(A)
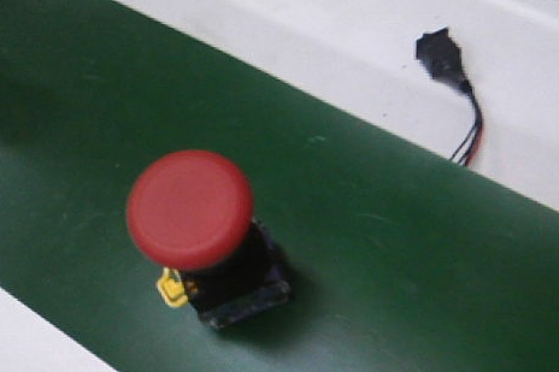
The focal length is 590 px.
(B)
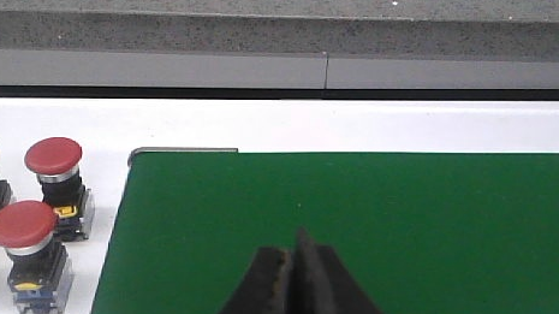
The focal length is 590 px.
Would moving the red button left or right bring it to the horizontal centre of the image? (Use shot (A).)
Right
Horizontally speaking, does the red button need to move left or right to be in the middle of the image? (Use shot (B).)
Right
